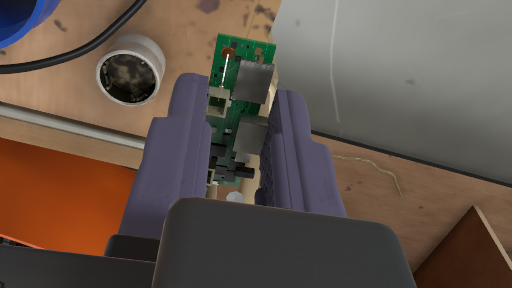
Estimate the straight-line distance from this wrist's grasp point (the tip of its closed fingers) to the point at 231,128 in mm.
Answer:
5

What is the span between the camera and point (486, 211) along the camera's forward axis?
1.214 meters

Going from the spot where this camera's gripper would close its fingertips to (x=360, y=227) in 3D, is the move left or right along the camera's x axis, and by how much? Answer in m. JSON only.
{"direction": "right", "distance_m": 0.021}

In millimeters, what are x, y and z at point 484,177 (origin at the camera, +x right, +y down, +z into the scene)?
(604, 89, 1159)

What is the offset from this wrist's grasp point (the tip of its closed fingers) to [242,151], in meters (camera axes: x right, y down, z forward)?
(0.002, 0.013, 0.001)

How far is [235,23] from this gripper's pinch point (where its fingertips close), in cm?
5.9

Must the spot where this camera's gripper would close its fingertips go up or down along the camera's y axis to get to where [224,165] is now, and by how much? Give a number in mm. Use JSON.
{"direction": "down", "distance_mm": 19}

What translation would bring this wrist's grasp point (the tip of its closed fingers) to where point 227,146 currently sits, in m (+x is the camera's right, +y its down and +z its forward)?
(-0.003, 0.011, 0.006)

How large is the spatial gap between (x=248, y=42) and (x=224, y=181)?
0.196ft

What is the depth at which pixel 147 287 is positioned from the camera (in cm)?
6.9

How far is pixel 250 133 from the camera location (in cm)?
15.4

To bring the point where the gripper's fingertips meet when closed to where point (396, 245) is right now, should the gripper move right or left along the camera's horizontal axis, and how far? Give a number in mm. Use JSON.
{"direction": "right", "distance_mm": 26}

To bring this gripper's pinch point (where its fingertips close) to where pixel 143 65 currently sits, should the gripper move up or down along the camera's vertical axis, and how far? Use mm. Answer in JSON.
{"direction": "up", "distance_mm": 25}

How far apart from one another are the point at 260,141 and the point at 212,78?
0.092 ft

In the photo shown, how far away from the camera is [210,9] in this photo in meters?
0.193

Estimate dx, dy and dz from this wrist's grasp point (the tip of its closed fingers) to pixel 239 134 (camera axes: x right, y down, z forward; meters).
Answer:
(0.002, 0.007, -0.004)

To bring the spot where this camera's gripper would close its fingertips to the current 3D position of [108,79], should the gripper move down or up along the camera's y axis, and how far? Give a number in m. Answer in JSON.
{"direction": "up", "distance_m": 0.019}

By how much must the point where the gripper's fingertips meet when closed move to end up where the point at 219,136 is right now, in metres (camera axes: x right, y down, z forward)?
(-0.006, 0.008, 0.004)

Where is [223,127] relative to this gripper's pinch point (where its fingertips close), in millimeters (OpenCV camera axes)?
(-4, 4, 1)

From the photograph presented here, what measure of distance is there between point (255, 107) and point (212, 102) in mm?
15
